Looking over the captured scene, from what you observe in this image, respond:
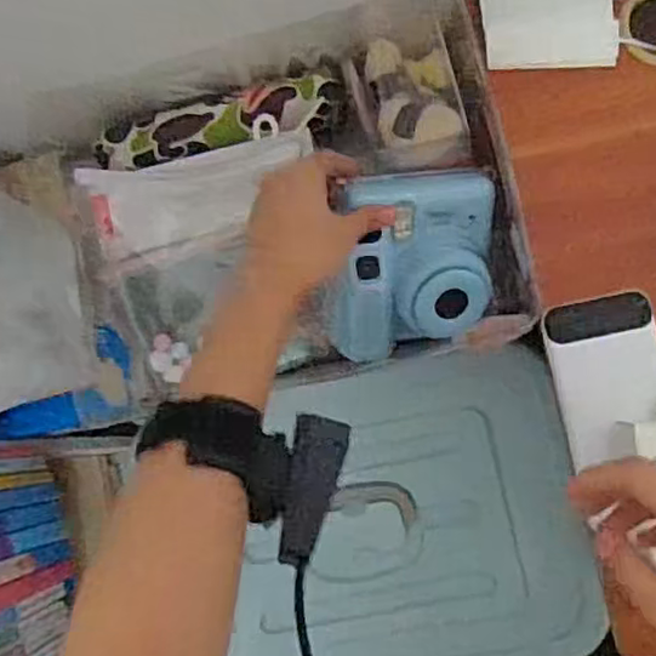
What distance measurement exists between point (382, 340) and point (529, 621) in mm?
231

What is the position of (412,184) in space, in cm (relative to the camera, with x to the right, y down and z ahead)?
(5.5, -9.2, 49.8)

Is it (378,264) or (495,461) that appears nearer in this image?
(378,264)

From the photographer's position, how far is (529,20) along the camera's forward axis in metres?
0.50

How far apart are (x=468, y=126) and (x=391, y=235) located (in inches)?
3.56

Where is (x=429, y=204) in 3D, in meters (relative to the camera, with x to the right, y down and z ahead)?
(0.066, -0.080, 0.499)

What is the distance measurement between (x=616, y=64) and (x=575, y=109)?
38 millimetres

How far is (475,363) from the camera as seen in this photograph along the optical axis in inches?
22.47

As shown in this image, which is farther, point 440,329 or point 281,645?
point 281,645

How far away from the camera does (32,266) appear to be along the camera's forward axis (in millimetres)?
549

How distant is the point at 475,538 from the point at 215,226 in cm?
29.3

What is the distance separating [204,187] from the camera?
52.9 cm

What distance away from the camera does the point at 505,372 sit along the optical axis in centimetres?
56.5

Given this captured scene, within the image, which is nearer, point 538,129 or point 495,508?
point 538,129

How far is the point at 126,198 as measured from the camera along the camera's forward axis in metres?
0.53

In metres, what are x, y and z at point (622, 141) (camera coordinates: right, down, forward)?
(0.194, -0.123, 0.499)

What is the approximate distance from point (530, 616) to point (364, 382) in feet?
0.67

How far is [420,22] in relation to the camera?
55.2 centimetres

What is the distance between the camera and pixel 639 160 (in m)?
0.50

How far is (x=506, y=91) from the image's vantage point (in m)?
0.50

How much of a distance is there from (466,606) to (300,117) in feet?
1.22
